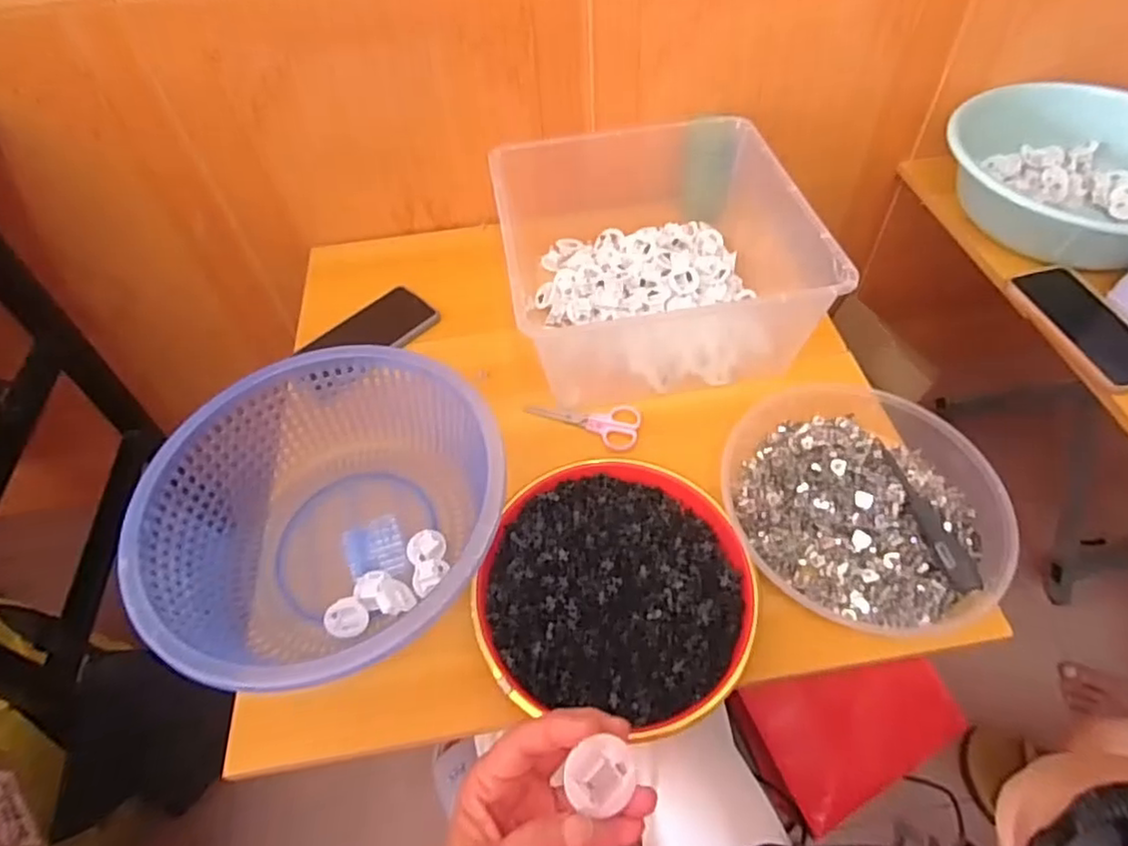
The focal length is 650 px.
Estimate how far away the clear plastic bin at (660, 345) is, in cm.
70.8
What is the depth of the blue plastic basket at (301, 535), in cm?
53.1
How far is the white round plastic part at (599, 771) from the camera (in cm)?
29.7
